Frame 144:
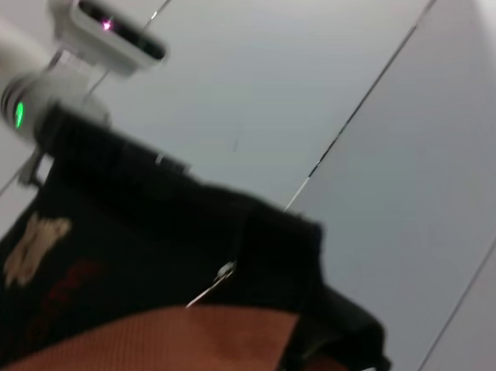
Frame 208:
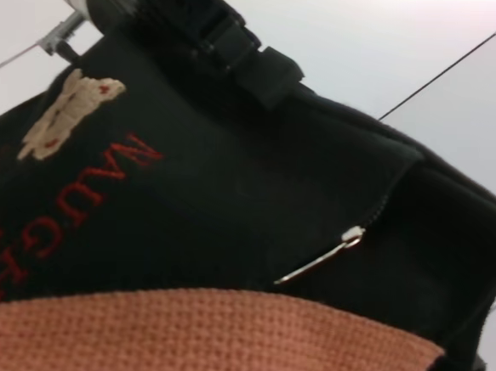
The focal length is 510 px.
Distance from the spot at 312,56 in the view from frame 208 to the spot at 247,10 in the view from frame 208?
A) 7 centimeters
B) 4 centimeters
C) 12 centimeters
C
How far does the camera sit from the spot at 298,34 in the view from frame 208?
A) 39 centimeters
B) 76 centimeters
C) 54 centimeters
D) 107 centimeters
B
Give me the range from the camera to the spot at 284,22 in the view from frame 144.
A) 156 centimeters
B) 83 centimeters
B
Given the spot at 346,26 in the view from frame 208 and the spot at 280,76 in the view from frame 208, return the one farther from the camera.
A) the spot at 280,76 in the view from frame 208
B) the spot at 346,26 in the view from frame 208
B
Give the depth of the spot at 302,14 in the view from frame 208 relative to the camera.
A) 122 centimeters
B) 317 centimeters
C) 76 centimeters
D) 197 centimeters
C
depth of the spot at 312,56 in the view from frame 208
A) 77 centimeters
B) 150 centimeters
A
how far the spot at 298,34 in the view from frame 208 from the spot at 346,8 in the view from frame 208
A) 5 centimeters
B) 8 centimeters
B
